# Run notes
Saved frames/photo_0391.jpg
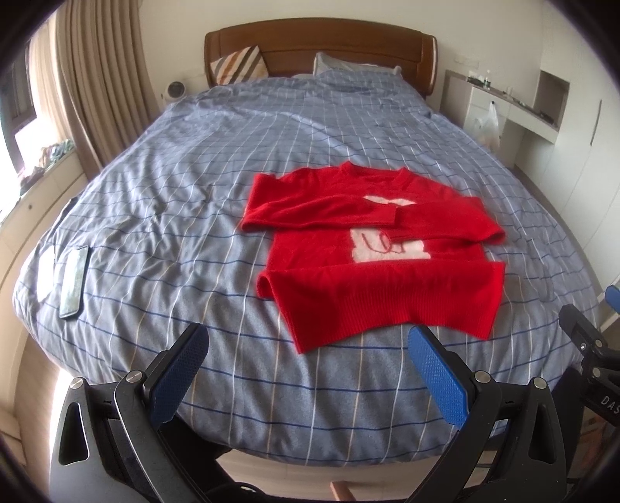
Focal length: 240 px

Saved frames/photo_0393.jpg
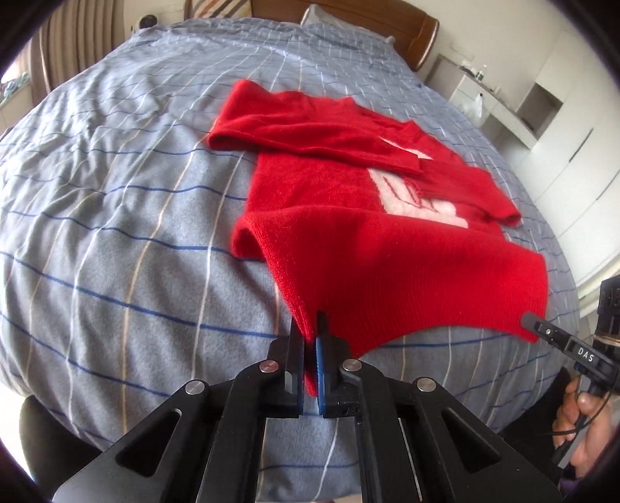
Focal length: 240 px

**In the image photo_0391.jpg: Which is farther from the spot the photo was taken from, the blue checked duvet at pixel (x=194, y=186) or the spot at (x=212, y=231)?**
blue checked duvet at pixel (x=194, y=186)

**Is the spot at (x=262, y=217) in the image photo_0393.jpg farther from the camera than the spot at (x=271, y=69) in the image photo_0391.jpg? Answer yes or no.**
No.

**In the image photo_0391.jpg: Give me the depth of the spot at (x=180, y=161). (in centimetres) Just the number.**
53.5

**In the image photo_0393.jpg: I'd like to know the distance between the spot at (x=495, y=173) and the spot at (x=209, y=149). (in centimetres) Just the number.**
65.2

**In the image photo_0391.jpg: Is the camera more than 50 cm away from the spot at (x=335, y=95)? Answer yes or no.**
Yes.

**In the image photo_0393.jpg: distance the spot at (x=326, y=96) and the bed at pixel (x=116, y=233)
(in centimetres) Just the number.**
41.8

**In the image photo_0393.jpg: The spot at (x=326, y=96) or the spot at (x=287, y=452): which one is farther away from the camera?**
spot at (x=326, y=96)

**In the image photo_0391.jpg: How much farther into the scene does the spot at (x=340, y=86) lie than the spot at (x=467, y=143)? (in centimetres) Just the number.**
48.0

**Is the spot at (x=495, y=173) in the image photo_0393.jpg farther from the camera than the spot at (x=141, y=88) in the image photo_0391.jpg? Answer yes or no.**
No.

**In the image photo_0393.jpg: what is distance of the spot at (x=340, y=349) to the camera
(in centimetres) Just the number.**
9.0

